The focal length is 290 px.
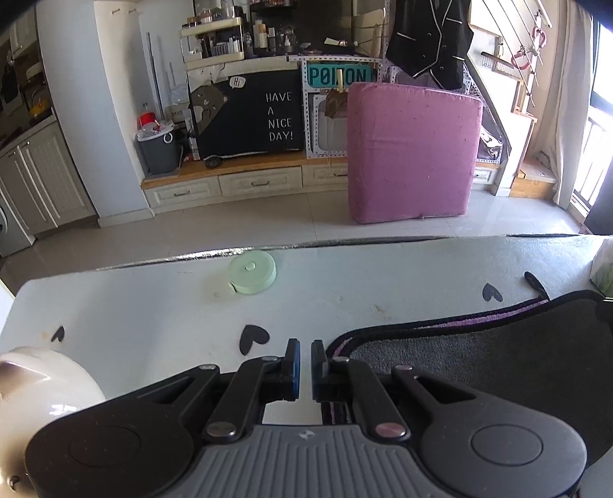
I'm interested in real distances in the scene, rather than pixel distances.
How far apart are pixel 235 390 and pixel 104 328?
264mm

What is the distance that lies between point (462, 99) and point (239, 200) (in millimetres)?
1395

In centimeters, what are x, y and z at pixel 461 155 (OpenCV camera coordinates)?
(84.4, -66.8, 127.1)

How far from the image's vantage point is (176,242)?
1466 mm

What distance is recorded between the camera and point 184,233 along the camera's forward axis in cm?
151.2

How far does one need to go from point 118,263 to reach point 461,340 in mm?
1690

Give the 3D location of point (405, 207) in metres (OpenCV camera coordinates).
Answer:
(0.543, -0.388, 1.449)

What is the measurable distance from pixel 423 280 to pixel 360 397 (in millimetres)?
238

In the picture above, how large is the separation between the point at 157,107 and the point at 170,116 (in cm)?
14.1

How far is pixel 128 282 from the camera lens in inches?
11.57

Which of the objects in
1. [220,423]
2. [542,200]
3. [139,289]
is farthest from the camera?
[542,200]

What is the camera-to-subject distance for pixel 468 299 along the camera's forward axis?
0.872 feet

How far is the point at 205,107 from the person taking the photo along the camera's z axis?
1276 mm

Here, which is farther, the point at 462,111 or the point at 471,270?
the point at 462,111

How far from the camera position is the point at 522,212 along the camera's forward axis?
162.1 centimetres

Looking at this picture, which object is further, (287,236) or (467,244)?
(287,236)

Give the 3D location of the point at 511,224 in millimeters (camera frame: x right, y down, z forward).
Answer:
(1376, -364, 1526)

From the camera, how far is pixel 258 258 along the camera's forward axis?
0.962 ft

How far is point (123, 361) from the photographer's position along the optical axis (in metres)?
0.23

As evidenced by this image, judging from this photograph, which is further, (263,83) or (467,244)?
(263,83)

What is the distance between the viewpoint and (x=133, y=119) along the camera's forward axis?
1.27m

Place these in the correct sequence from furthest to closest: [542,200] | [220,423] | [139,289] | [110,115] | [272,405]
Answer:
1. [542,200]
2. [110,115]
3. [139,289]
4. [272,405]
5. [220,423]

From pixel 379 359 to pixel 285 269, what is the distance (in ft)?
0.45
